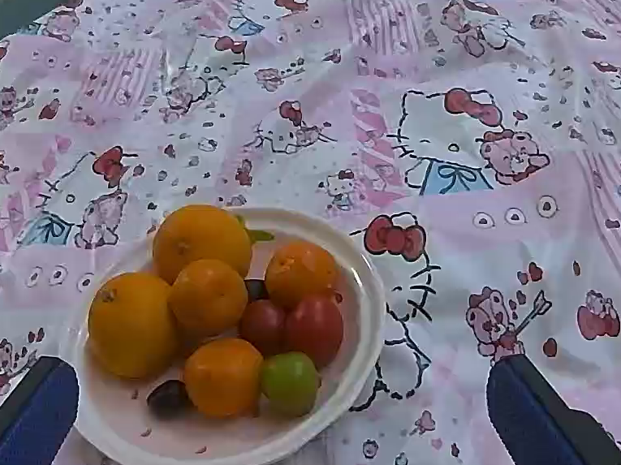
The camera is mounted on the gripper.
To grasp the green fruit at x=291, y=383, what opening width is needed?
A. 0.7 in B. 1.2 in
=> B
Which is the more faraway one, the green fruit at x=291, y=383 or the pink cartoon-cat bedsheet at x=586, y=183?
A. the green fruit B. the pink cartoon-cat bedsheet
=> B
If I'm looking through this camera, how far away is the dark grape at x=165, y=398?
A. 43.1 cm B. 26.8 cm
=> B
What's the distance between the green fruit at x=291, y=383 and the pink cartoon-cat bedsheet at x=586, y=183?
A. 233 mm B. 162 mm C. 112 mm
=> A
